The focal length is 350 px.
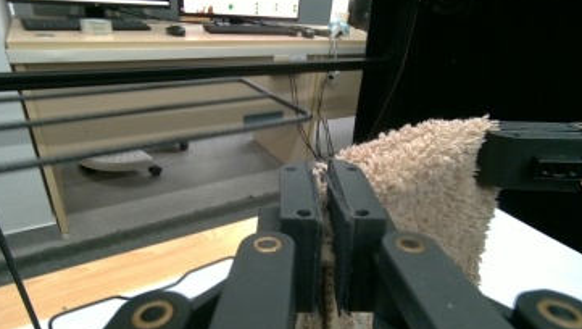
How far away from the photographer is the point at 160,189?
67.52 inches

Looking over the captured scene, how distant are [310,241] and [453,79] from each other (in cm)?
160.3

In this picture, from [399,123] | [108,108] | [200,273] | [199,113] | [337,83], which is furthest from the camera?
[337,83]

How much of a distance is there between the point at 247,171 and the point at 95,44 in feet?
3.346

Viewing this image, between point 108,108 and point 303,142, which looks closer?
point 108,108

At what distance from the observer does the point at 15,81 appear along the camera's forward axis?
818 mm

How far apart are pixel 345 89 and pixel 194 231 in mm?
1030

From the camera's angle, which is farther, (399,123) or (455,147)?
(399,123)

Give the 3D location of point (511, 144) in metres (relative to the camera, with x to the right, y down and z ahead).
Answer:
(0.091, -0.008, 0.146)

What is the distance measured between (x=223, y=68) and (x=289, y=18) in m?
0.899

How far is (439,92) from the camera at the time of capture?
1.546 m

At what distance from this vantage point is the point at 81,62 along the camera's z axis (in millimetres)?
1125

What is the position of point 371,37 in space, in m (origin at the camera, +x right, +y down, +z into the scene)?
(0.324, -0.510, 1.423)

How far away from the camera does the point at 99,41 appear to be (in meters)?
1.157

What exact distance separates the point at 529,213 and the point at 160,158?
1.789m

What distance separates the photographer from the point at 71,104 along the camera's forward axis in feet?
3.942

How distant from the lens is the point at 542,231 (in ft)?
4.283

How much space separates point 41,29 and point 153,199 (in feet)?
2.634

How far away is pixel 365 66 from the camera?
141.3 centimetres

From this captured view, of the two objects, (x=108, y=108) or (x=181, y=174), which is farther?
(x=181, y=174)

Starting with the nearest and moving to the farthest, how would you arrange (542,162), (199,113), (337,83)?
1. (542,162)
2. (199,113)
3. (337,83)

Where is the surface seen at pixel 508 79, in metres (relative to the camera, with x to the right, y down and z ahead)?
(0.803, -0.312, 1.308)

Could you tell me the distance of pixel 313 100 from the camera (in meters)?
1.748
